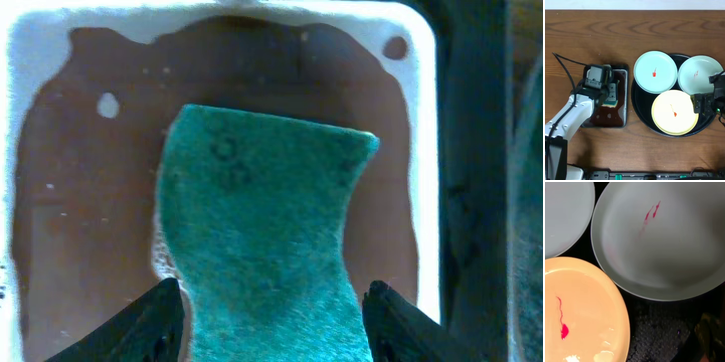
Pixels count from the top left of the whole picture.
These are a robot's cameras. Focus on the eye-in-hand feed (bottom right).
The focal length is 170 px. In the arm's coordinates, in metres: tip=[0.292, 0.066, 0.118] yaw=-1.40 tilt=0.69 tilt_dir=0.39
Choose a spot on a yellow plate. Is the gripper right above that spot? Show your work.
Yellow plate: at (561, 315)
Where the gripper would land: (628, 319)
Offset right in the image ≈ -0.091 m
Offset up in the image ≈ 0.002 m
Image right, in the arm's axes = (cos(yaw), sin(yaw)) = (cos(-1.40), sin(-1.40)) = (0.170, -0.985)
Image up, in the arm's axes = (-sin(yaw), cos(yaw)) = (0.985, 0.170)
Move = offset right × image right + offset up × image up = -0.091 × (0.170, -0.985) + 0.002 × (0.985, 0.170) = (-0.014, 0.090) m
New position = tip + move = (0.292, 0.066) + (-0.014, 0.090) = (0.278, 0.156) m
Distance to move = √((-0.014)² + 0.090²) = 0.091 m
Lined up (within 0.02 m)? 0.091 ≥ 0.02, so no
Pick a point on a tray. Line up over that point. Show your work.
Tray: at (665, 326)
Where the gripper would land: (628, 319)
Offset right in the image ≈ 0.043 m
Offset up in the image ≈ -0.007 m
Image right, in the arm's axes = (cos(yaw), sin(yaw)) = (cos(-1.40), sin(-1.40)) = (0.170, -0.985)
Image up, in the arm's axes = (-sin(yaw), cos(yaw)) = (0.985, 0.170)
Move = offset right × image right + offset up × image up = 0.043 × (0.170, -0.985) + (-0.007) × (0.985, 0.170) = (0.000, -0.044) m
New position = tip + move = (0.292, 0.066) + (0.000, -0.044) = (0.292, 0.022) m
Distance to move = √(0.000² + (-0.044)²) = 0.044 m
Lined up already (within 0.02 m)? 0.044 ≥ 0.02, so no
